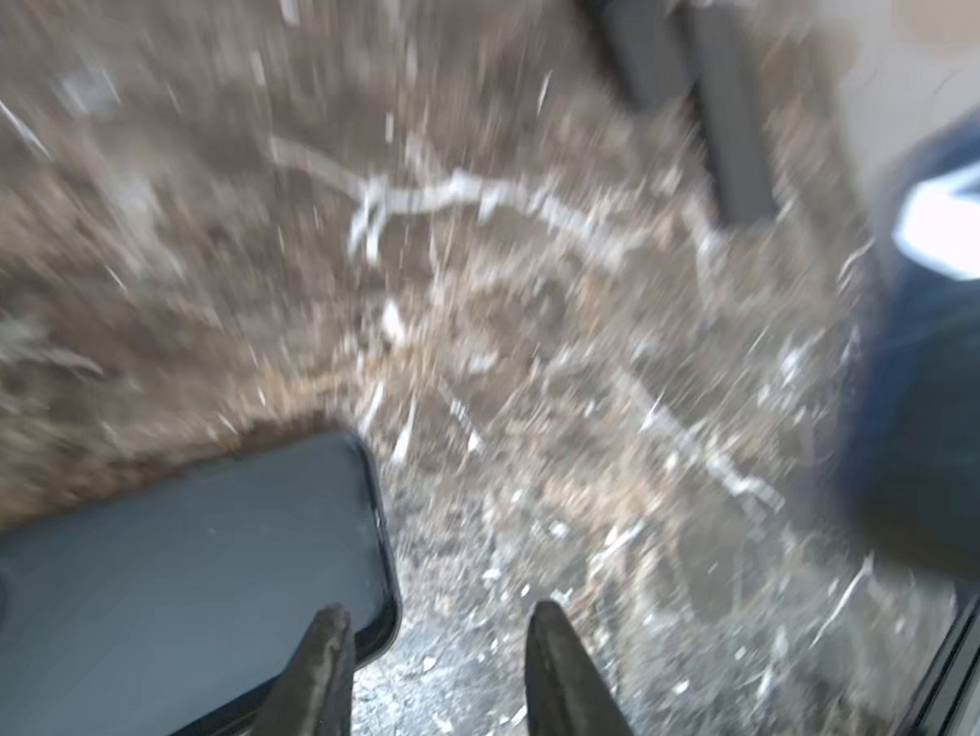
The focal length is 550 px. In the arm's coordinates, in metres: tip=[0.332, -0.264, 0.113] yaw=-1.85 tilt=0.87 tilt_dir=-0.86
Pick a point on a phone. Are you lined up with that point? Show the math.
Phone: pixel (25, 675)
Going straight down, the gripper lands at: (253, 560)
Error right in the picture ≈ -0.056 m
Error up in the picture ≈ -0.021 m
Picture right, in the arm's axes = (cos(yaw), sin(yaw)) = (cos(-1.85), sin(-1.85)) = (-0.276, -0.961)
Picture up, in the arm's axes = (-sin(yaw), cos(yaw)) = (0.961, -0.276)
Move = error right × picture right + error up × picture up = -0.056 × (-0.276, -0.961) + (-0.021) × (0.961, -0.276) = (-0.005, 0.060) m
Goal = tip + move = (0.332, -0.264) + (-0.005, 0.060) = (0.327, -0.204) m
Length of the move = √((-0.005)² + 0.060²) = 0.060 m
Lined up (within 0.02 m)? 0.060 ≥ 0.02, so no
